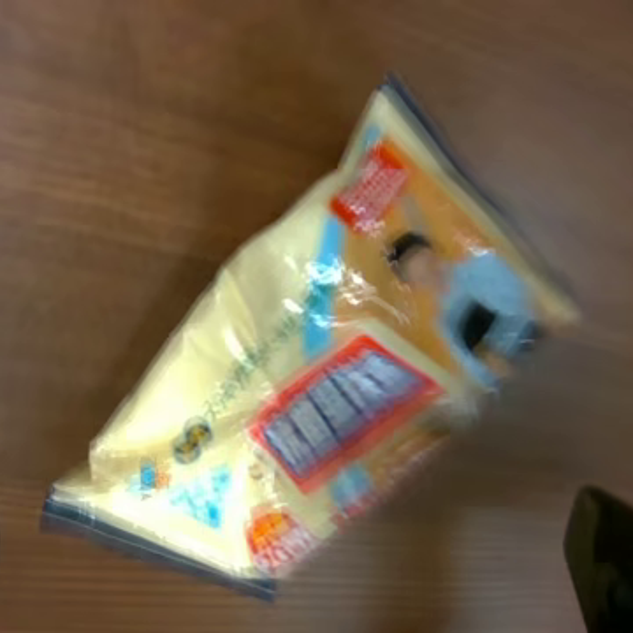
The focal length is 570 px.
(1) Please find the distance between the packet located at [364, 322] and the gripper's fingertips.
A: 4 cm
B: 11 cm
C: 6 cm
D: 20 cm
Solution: B
